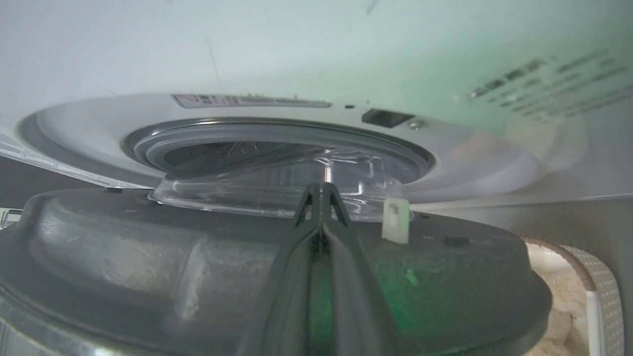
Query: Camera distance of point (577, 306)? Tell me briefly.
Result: Looking through the camera, point (577, 306) is about 0.335 metres away.
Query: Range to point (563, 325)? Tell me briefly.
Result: Point (563, 325) lies at roughly 0.339 metres from the camera.
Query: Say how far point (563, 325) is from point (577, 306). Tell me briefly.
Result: Measured in 3D, the distance from point (563, 325) to point (577, 306) is 0.036 metres.
